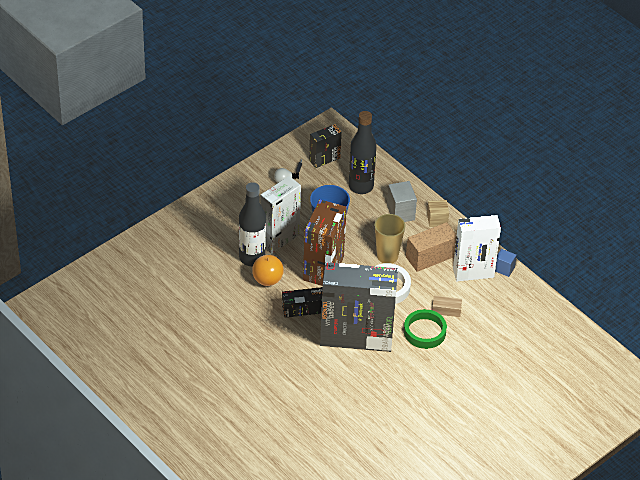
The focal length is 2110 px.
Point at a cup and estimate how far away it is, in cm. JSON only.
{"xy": [389, 237], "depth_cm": 474.9}
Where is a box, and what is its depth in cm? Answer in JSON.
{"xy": [325, 146], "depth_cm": 499.0}
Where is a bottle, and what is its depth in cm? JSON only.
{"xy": [362, 156], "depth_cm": 488.1}
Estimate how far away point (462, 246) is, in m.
4.714
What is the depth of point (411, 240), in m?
4.789
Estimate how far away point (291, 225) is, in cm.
483.2
